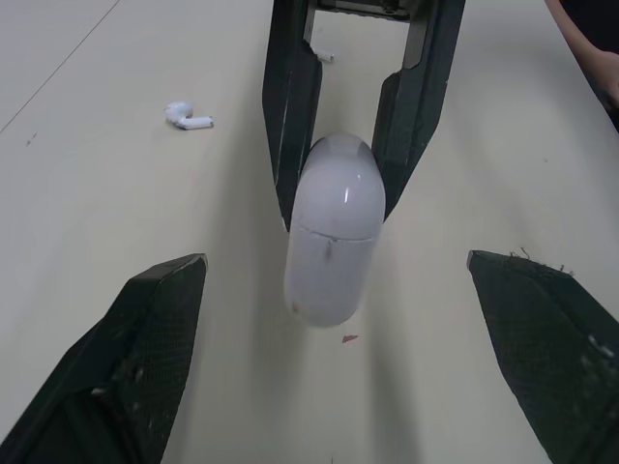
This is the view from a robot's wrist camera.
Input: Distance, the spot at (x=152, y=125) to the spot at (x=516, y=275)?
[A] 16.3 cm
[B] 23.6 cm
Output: [B] 23.6 cm
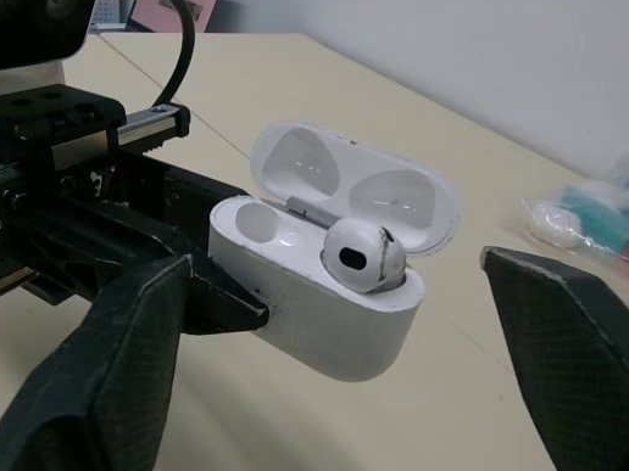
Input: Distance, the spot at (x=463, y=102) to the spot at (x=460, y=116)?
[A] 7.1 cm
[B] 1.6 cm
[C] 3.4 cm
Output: [C] 3.4 cm
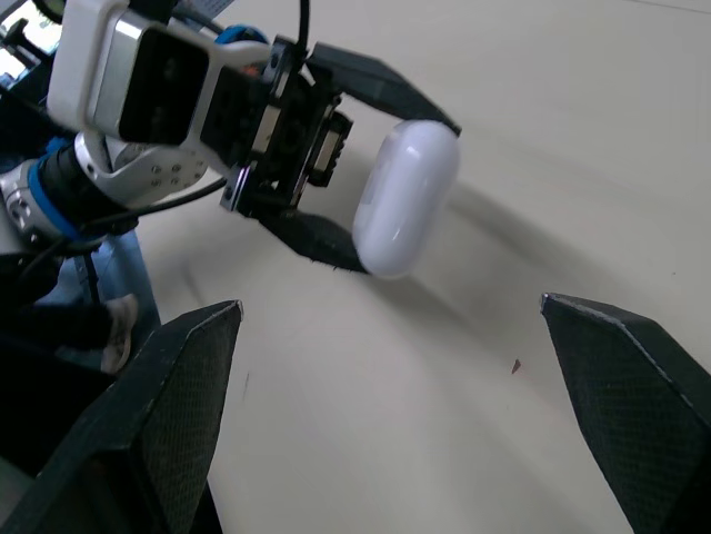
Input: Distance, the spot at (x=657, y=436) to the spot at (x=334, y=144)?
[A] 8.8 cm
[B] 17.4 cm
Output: [B] 17.4 cm
